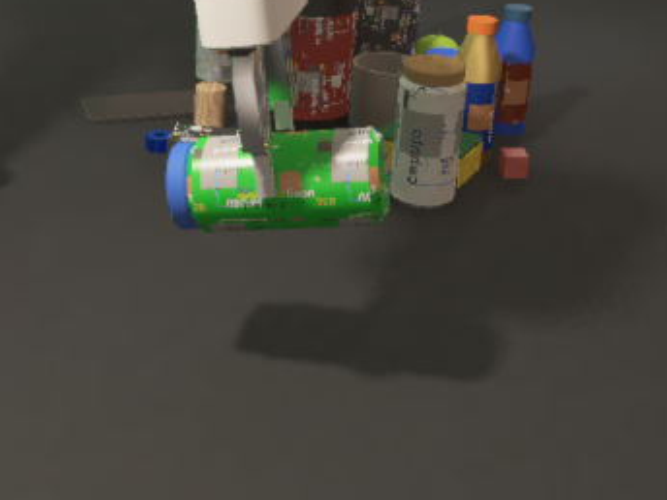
As for the jar at <427, 130> and the mug at <375, 90>, the farther away is the mug.
As for the spot at pixel <237, 218> and the bottle at <514, 68>, the farther away is the bottle at <514, 68>.
As for the spot at pixel <421, 22> and the cylinder at <210, 105>, the farther away is the spot at pixel <421, 22>.
